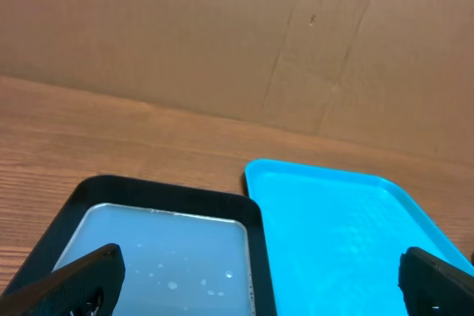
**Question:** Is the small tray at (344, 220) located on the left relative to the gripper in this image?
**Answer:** No

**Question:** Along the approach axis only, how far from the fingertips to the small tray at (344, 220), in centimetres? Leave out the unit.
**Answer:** 25.8

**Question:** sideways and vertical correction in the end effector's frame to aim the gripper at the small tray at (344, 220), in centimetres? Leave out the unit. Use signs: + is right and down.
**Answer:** [11.7, 18.7]

